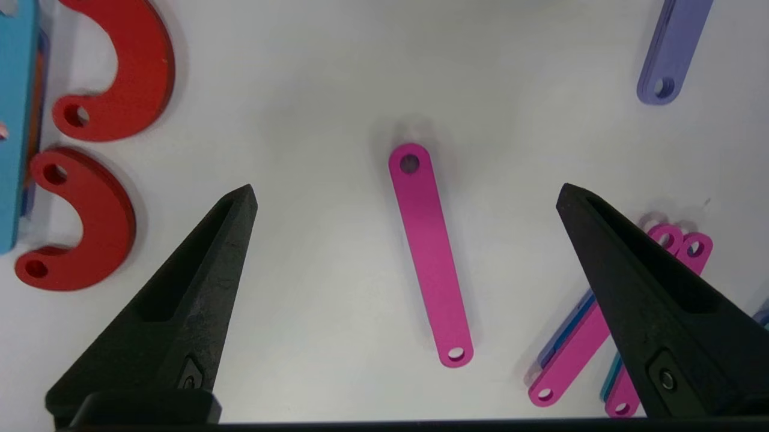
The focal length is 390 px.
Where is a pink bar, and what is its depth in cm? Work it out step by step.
Position in the image: (412, 174)
Endpoints: (413, 259), (450, 251)
Span in the image = √((450 − 413)² + (259 − 251)²) = 38 px
Actual span ≈ 1.9 cm
Distance = focal length × actual span / span in the image = 390 × 1.9 / 38 = 19.5 cm
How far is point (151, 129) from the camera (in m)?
0.18
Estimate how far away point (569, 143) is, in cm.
19.5
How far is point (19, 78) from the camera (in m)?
0.15
